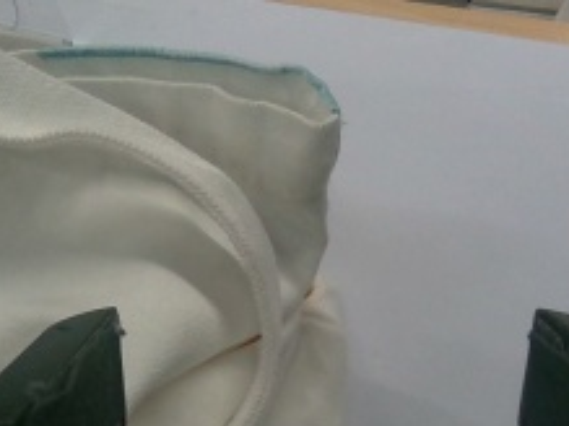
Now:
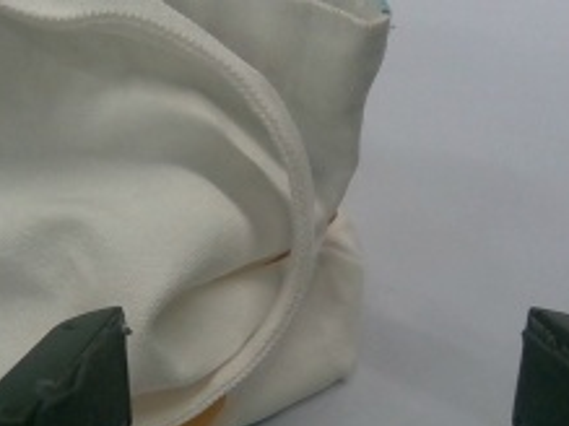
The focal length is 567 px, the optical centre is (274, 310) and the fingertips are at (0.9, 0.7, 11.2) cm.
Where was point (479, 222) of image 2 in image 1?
[460, 278]
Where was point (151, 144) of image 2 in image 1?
[125, 240]
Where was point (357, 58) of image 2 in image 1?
[312, 153]
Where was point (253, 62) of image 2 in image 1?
[214, 160]
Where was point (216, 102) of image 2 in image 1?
[187, 195]
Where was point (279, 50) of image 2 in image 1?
[239, 147]
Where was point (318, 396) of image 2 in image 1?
out of view
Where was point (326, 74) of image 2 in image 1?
[284, 167]
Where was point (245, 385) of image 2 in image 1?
out of view
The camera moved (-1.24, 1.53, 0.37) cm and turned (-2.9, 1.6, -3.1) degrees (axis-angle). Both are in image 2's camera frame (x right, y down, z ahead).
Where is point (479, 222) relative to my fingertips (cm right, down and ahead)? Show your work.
Same point in image 1: (460, 278)
Lens distortion: small
Without the rotation = (460, 278) rotated by (2.9, -1.6, 3.1) degrees = (445, 259)
Disparity in y = 259 - 222 = 37 px
Pixels from centre = 259 - 310 = -51 px
Depth = (focal length * move down - pixels from centre * move ahead) / disparity = (567 * 1.53 - (-51) * 0.37) / 37 = (867.51 - (-18.87)) / 37 = 886.38 / 37 = 24.0 cm
Right of the camera = (x - centre x) * depth / focal length = (479 - 274) * 24.0 / 567 = 8.7 cm
Down from the camera = (y - centre y) * depth / focal length = (222 - 310) * 24.0 / 567 = -3.7 cm
From the fingertips = (right, down, depth) - fingertips = (8.7, -3.7, 24.0) - (0.9, 0.7, 11.2) = (7.8, -4.4, 12.8) cm
If I closed now, would that point be between the fingertips? no
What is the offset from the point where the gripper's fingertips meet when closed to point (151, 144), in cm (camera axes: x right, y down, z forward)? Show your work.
Same point in image 1: (125, 240)
Lens distortion: small
Without the rotation = (125, 240) rotated by (2.9, -1.6, 3.1) degrees = (112, 201)
Disparity in y = 201 - 144 = 57 px
Pixels from centre = 201 - 310 = -109 px
Depth = (focal length * move down - pixels from centre * move ahead) / disparity = (567 * 1.53 - (-109) * 0.37) / 57 = (867.51 - (-40.33)) / 57 = 907.84 / 57 = 15.9 cm
Right of the camera = (x - centre x) * depth / focal length = (151 - 274) * 15.9 / 567 = -3.4 cm
Down from the camera = (y - centre y) * depth / focal length = (144 - 310) * 15.9 / 567 = -4.7 cm
From the fingertips = (right, down, depth) - fingertips = (-3.4, -4.7, 15.9) - (0.9, 0.7, 11.2) = (-4.3, -5.4, 4.7) cm
If I closed now, would that point be between the fingertips? no
